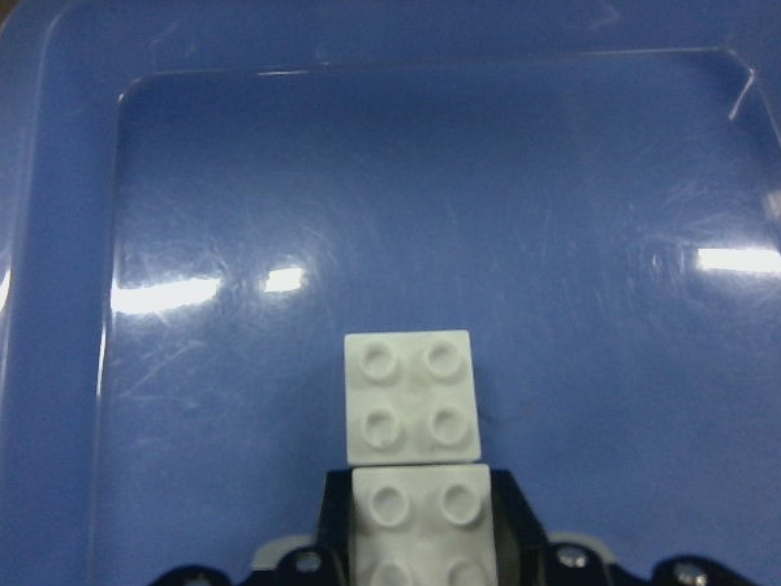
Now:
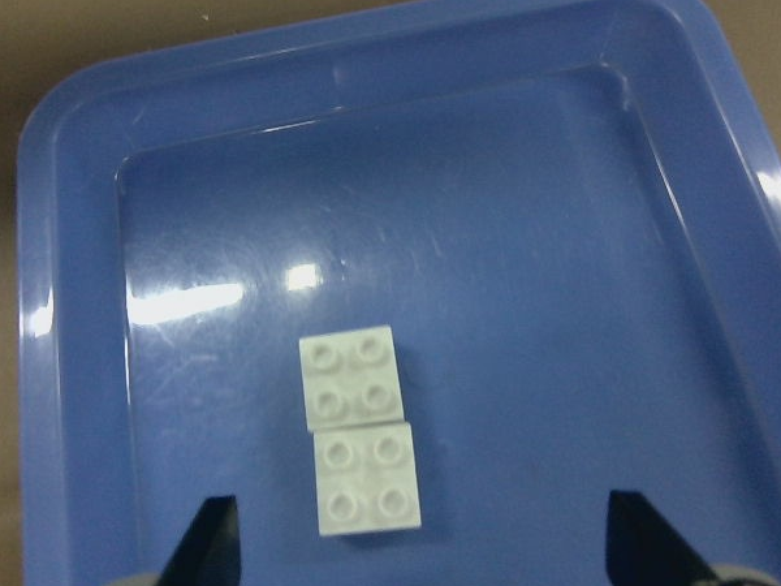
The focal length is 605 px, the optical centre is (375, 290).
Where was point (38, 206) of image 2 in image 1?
[10, 115]
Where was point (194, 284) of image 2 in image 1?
[205, 247]
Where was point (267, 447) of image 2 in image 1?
[281, 474]
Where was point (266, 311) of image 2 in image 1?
[296, 293]
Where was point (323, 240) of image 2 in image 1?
[377, 213]
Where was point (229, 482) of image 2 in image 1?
[223, 520]
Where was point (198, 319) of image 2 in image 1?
[205, 293]
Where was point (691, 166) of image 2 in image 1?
out of view
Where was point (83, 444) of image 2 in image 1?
[29, 445]
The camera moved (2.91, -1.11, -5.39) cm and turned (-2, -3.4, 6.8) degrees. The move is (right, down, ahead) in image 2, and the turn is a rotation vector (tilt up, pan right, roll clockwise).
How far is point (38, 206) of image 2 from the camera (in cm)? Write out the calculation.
Match in image 1: (10, 115)
Lens distortion: small
With the camera's turn undone = (10, 115) rotated by (2, 3.4, -6.8) degrees = (36, 140)
Shift in y = 140 - 206 = -66 px
Pixels from centre = 140 - 290 = -150 px
Depth = (focal length × move down - pixels from centre × move ahead) / shift = (605 × (-1.11) - (-150) × (-5.39)) / (-66) = (-671.55 - 808.5) / (-66) = -1480.05 / (-66) = 22.4 cm
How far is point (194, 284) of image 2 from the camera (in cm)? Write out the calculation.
Match in image 1: (205, 247)
Lens distortion: small
With the camera's turn undone = (205, 247) rotated by (2, 3.4, -6.8) degrees = (238, 245)
Shift in x = 238 - 194 = 44 px
Pixels from centre = 238 - 375 = -137 px
Depth = (focal length × move right - pixels from centre × move ahead) / shift = (605 × 2.91 - (-137) × (-5.39)) / 44 = (1760.55 - 738.43) / 44 = 1022.12 / 44 = 23.2 cm
